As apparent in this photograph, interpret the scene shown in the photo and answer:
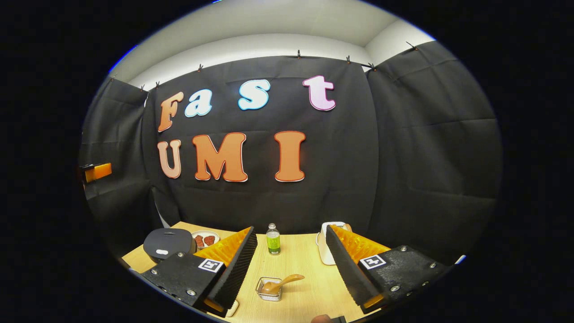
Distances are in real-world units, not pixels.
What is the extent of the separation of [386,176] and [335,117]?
1.645 feet

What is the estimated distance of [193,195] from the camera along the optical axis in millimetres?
803

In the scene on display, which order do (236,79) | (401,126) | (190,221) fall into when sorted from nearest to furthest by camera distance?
(401,126) → (236,79) → (190,221)

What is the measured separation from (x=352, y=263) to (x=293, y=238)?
780mm

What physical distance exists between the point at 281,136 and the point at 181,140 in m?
0.68

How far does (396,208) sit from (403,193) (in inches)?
4.18

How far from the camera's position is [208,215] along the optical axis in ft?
2.68

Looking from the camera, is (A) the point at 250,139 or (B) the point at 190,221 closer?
(A) the point at 250,139

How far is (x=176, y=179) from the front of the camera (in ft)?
2.62

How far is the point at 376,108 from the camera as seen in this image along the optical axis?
2.461 ft

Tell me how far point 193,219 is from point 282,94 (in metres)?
1.16

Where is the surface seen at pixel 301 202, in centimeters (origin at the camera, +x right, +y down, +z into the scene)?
(8.1, 25.1, 80.3)

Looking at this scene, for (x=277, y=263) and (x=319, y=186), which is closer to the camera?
(x=277, y=263)

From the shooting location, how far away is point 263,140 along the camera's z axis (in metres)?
0.77

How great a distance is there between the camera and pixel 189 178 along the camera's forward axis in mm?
791

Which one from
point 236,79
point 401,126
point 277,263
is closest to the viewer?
point 277,263

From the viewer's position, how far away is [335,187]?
79.3 cm

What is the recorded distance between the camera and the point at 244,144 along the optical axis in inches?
30.02

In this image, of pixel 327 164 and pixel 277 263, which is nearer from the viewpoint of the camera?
pixel 277 263

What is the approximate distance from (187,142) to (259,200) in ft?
2.08

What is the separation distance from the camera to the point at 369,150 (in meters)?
0.77

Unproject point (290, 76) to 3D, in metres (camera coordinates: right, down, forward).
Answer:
(0.017, -0.617, 0.729)

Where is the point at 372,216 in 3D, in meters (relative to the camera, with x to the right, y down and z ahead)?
(0.555, 0.389, 0.759)
